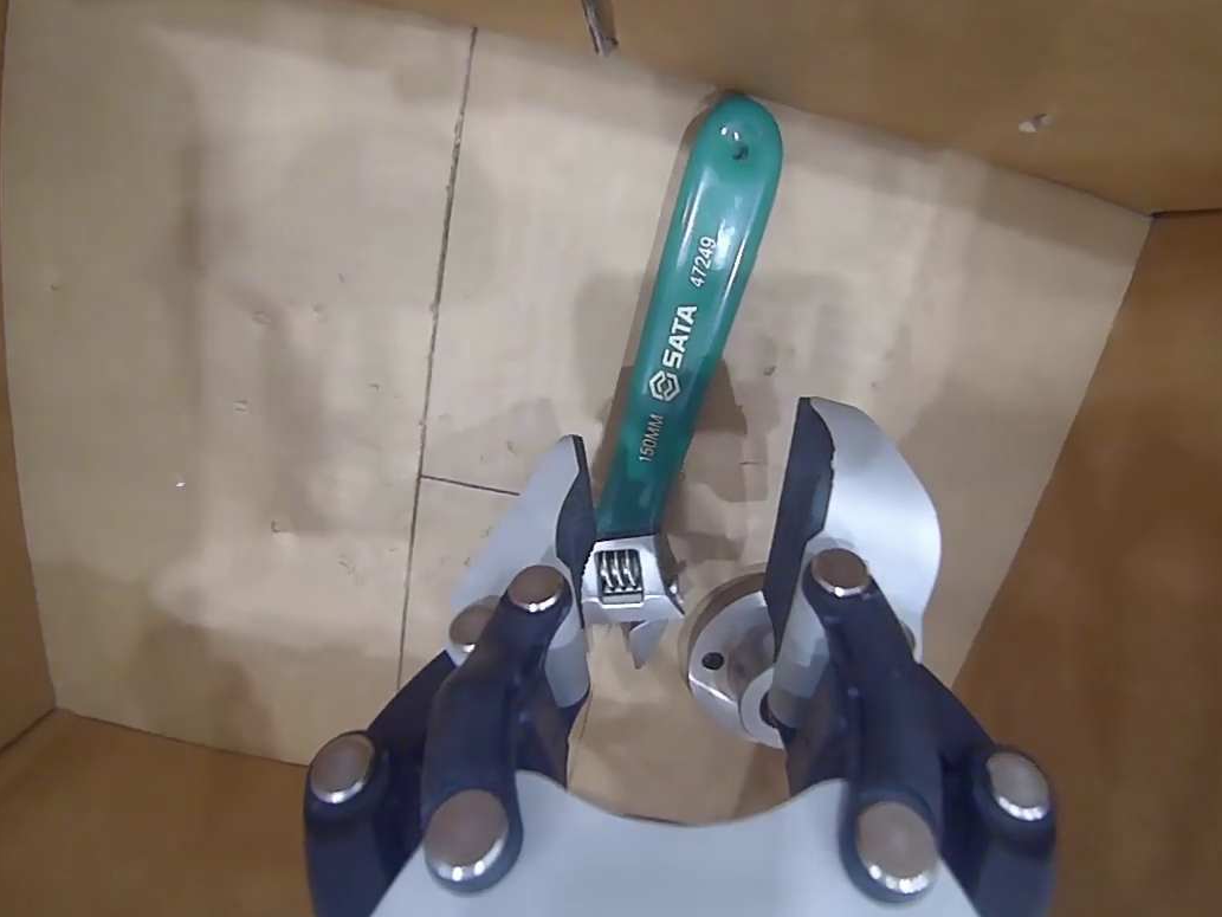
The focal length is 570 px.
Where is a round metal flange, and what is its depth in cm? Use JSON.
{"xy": [729, 643], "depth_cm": 16.0}
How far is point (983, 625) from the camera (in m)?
0.175
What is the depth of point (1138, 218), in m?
0.136
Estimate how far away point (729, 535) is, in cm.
15.8
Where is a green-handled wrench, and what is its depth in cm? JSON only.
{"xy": [734, 166], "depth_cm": 12.3}
